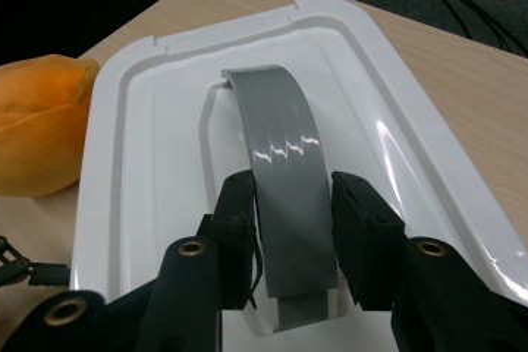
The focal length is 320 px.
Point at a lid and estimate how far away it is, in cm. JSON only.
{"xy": [138, 163], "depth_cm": 21.9}
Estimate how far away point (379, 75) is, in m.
0.221
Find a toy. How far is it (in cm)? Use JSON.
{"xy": [19, 123], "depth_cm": 22.8}
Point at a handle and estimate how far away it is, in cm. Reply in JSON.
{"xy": [286, 182], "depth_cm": 10.6}
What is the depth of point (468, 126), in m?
0.296
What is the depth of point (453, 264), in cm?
6.4
